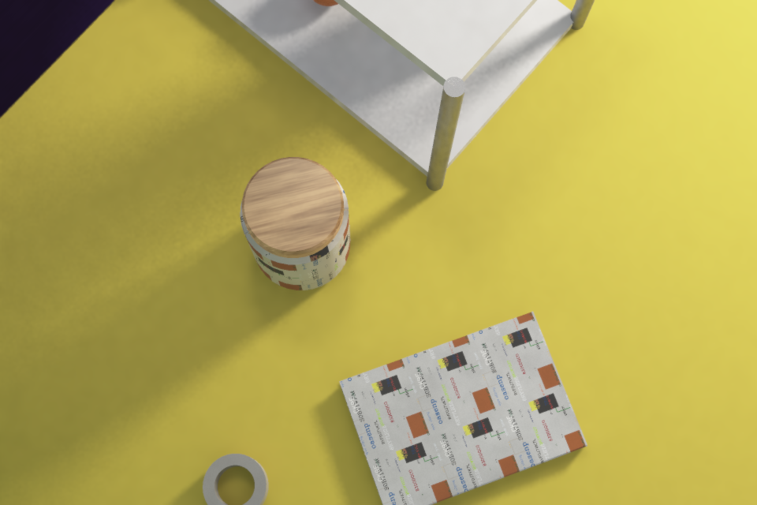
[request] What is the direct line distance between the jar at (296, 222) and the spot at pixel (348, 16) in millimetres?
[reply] 249 mm
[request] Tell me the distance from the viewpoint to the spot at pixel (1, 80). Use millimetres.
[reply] 1525 mm
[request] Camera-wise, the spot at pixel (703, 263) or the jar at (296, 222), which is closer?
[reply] the jar at (296, 222)
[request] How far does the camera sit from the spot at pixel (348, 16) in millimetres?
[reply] 923 mm
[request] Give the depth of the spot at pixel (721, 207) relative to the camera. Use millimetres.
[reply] 896 mm
